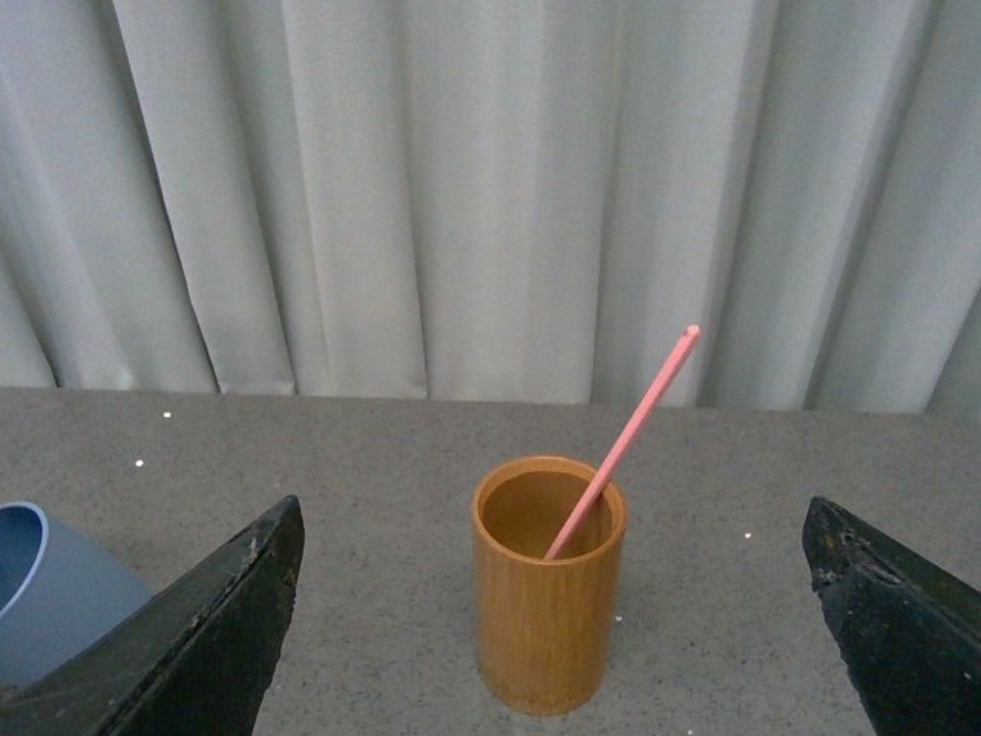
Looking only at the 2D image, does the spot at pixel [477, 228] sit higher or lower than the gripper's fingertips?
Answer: The spot at pixel [477, 228] is higher in the 2D image.
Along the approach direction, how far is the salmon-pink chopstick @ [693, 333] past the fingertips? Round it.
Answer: Estimated 19 centimeters.
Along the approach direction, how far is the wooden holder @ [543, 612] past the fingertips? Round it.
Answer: Estimated 12 centimeters.
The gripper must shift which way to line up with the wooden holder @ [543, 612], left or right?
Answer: The wooden holder @ [543, 612]? right.
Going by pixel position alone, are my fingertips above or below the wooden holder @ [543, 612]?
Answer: In the image, the fingertips are above the wooden holder @ [543, 612].
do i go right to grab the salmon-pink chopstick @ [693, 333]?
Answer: yes
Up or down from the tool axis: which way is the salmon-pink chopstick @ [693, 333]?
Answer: Move down.
